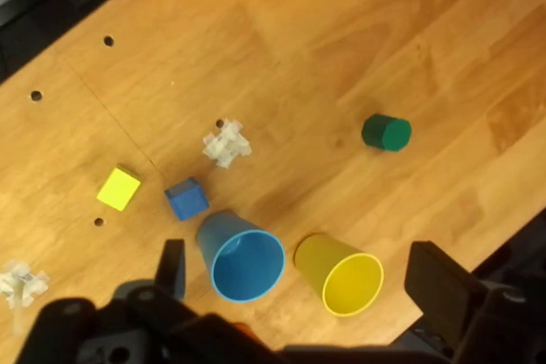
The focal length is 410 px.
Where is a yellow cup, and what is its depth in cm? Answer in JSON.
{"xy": [339, 285], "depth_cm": 49.8}
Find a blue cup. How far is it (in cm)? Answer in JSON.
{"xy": [244, 252], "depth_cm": 46.8}
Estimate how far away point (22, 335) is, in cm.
43.6
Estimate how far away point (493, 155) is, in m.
0.574
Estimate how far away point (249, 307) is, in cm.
52.2
